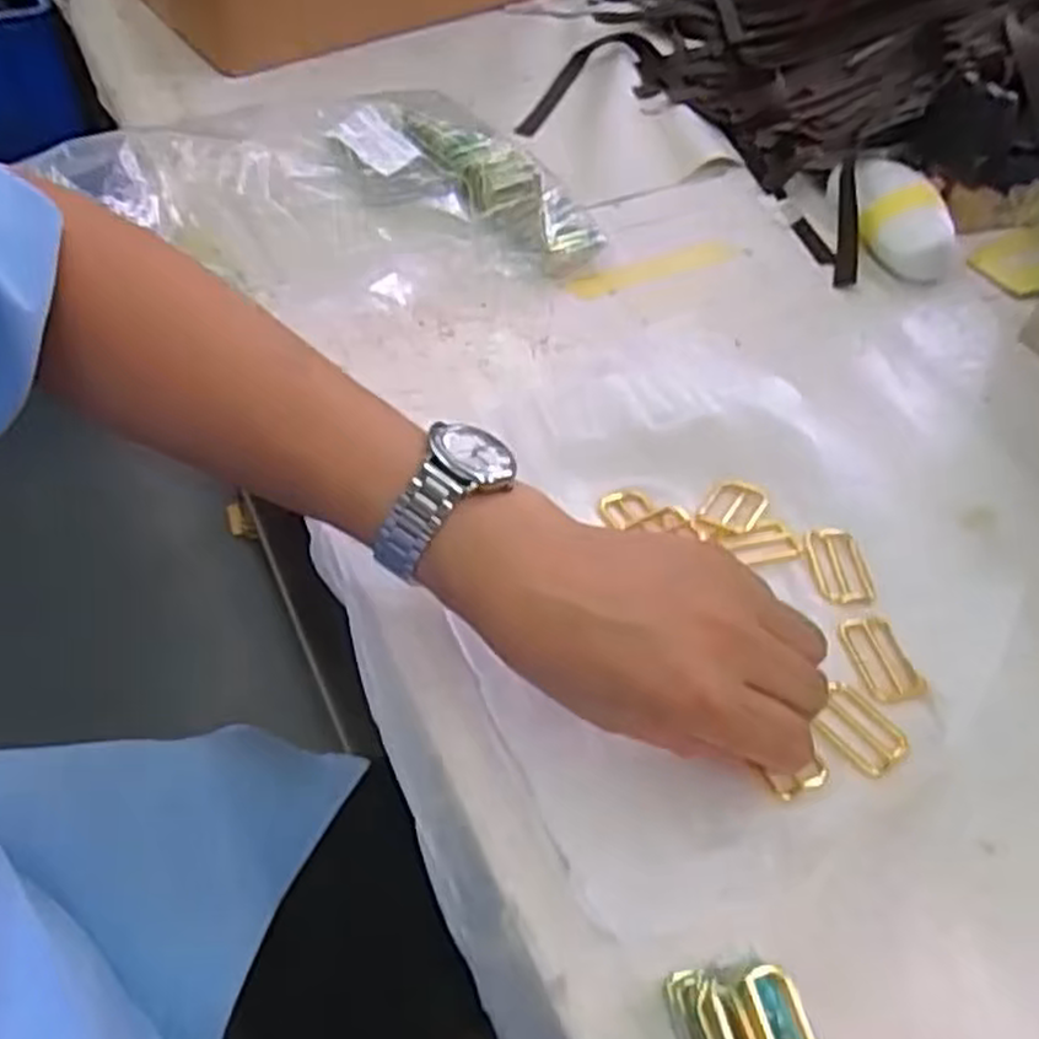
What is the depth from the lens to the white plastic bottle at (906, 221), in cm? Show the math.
Opposite edges: (904, 165), (904, 282)
Physical span across the line of sight ≈ 8.5 cm
Apparent span = 282 - 165 = 117 px
Focal length ≈ 900 px
Distance = focal length * physical span / apparent span = 900 * 8.5 / 117 = 65.4 cm
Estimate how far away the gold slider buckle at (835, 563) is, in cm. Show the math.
Opposite edges: (823, 529), (850, 606)
Physical span across the line of sight ≈ 4.3 cm
Apparent span = sqrt((850 - 823)^2 + (606 - 529)^2) = 82 px
Distance = focal length * physical span / apparent span = 900 * 4.3 / 82 = 47.2 cm
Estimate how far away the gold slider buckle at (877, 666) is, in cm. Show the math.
Opposite edges: (848, 618), (903, 703)
Physical span across the line of sight ≈ 5.0 cm
Apparent span = sqrt((903 - 848)^2 + (703 - 618)^2) = 101 px
Distance = focal length * physical span / apparent span = 900 * 5.0 / 101 = 44.6 cm
